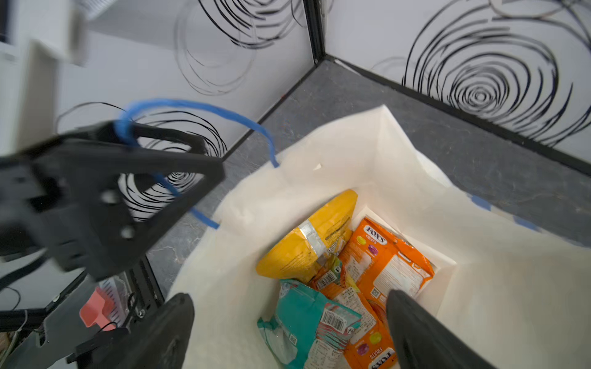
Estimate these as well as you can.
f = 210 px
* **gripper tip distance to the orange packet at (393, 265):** 308 mm.
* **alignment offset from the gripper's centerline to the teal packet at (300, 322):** 19 mm to the right, 218 mm down.
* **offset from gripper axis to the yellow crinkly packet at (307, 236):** 26 mm to the right, 91 mm down.
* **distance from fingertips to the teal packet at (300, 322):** 250 mm.
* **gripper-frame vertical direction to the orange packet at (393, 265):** Down.
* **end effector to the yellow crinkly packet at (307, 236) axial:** 149 mm.
